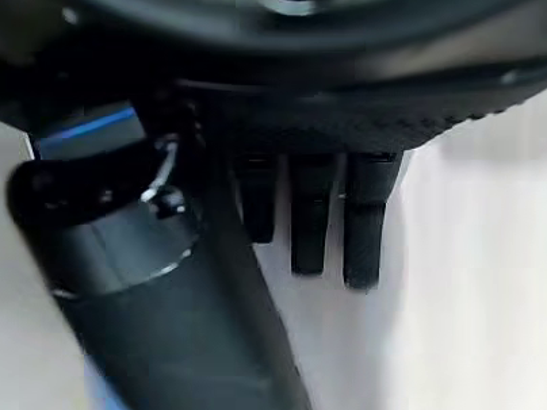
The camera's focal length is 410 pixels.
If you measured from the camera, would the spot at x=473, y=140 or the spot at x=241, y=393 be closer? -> The spot at x=241, y=393
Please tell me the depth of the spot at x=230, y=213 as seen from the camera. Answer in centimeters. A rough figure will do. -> About 6 centimetres
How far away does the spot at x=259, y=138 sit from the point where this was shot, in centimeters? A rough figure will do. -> About 7 centimetres
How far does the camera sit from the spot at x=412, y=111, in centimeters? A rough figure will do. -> About 6 centimetres
